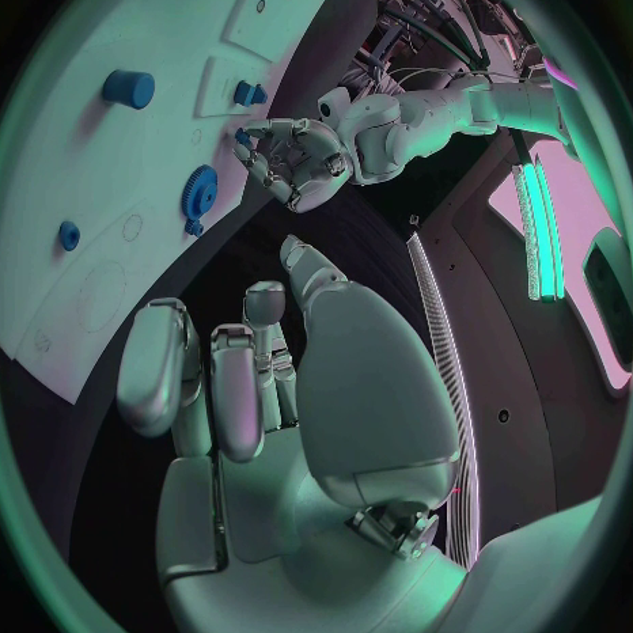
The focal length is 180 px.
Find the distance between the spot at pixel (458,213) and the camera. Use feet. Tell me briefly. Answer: Maybe 6.2 ft.
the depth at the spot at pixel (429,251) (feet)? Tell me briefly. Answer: The camera is 7.3 ft from the spot at pixel (429,251).
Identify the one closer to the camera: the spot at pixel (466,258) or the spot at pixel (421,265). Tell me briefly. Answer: The spot at pixel (466,258) is nearer the lens.
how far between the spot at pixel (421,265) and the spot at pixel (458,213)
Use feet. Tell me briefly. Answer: I get 2.6 ft.
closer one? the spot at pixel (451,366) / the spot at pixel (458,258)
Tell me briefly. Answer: The closer one is the spot at pixel (451,366).
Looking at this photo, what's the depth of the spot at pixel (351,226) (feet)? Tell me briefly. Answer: Roughly 5.4 ft.
